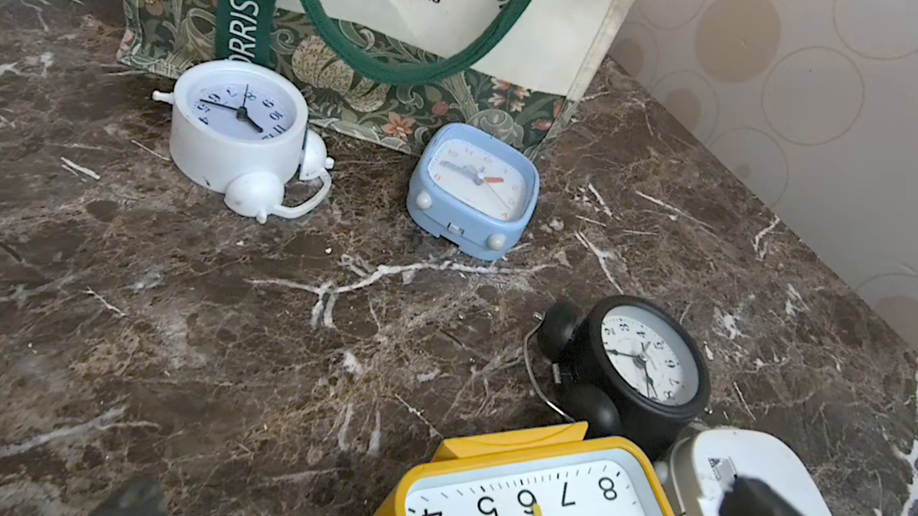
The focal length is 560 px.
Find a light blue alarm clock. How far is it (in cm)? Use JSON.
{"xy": [475, 180], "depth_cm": 42.6}
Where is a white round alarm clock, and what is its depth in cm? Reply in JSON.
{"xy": [246, 141], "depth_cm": 35.4}
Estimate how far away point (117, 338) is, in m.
0.285
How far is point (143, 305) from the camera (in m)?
0.301
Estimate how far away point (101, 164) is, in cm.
35.3
